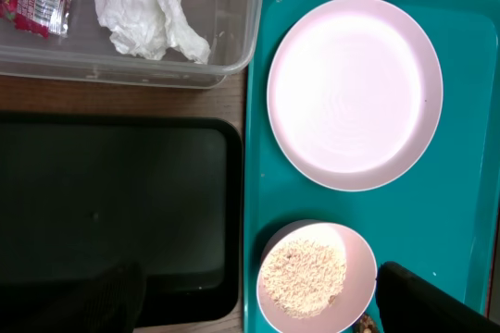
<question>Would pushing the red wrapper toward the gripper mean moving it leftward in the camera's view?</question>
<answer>No.</answer>
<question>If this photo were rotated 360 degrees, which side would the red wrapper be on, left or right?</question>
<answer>Left.</answer>
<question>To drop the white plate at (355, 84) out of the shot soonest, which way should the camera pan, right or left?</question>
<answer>Left.</answer>
